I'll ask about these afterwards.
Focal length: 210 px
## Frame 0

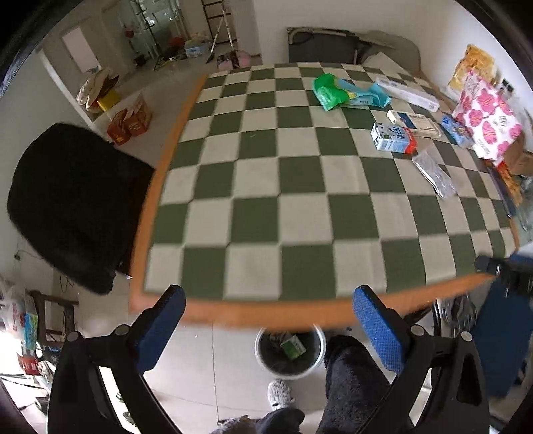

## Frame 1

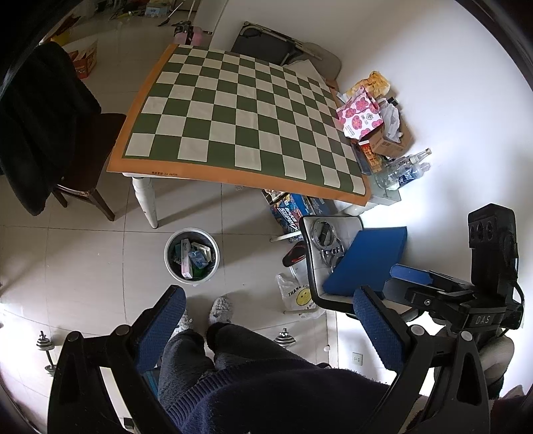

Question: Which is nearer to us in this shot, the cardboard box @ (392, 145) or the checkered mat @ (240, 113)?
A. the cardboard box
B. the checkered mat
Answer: B

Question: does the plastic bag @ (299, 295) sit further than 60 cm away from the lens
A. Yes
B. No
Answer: A

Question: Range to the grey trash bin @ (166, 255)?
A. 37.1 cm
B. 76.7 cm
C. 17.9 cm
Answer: B

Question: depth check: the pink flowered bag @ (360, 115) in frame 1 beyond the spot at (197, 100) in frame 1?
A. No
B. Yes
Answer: B

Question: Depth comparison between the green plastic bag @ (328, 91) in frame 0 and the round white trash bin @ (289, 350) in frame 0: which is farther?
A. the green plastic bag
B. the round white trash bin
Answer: B

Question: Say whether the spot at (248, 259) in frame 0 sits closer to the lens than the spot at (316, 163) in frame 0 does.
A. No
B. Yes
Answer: B

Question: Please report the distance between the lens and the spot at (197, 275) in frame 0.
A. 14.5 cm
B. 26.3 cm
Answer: B

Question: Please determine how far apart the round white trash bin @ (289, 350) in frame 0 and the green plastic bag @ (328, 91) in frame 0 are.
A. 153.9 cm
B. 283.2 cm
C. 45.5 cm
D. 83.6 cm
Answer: D

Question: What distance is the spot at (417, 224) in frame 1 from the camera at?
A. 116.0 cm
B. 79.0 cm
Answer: B

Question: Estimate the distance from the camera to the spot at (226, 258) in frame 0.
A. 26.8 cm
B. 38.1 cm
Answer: A

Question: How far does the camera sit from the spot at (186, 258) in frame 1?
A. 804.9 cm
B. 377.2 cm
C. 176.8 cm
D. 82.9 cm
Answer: D

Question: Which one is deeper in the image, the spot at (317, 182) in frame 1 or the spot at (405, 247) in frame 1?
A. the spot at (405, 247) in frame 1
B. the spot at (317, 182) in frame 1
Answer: A

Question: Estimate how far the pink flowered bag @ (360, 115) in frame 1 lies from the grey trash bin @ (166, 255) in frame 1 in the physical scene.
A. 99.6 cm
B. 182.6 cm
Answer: A

